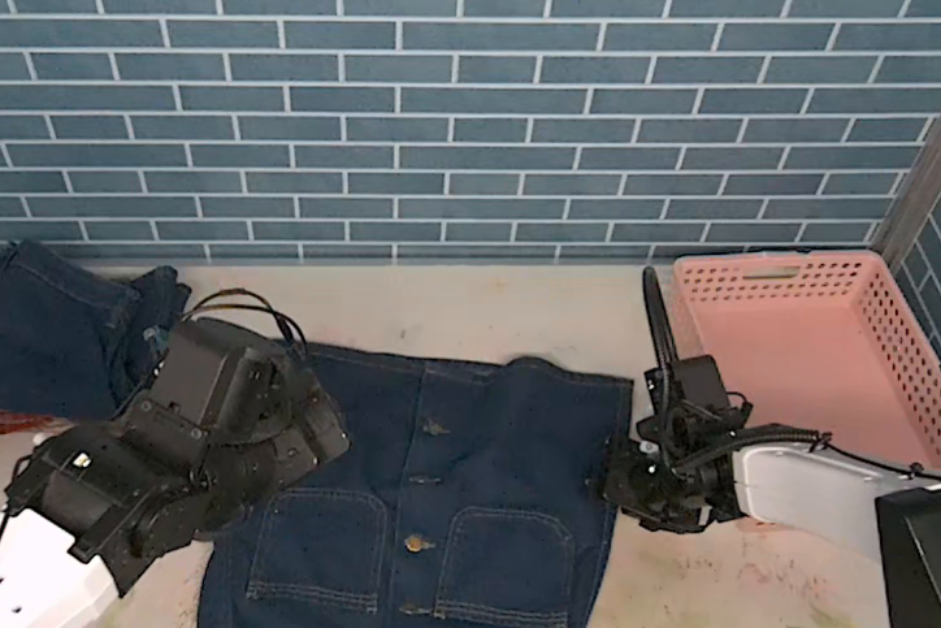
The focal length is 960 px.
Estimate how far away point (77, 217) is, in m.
1.227
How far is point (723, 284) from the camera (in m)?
1.169
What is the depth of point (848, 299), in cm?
119.3
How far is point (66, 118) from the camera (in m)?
1.110
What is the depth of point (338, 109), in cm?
110.3
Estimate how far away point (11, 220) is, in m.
1.228
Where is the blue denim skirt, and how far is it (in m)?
(37, 333), 1.060 m
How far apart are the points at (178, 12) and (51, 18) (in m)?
0.138
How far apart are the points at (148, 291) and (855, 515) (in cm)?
80.6
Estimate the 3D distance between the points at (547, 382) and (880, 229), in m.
0.520
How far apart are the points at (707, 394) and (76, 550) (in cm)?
54.8
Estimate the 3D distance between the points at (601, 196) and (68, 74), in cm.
64.7
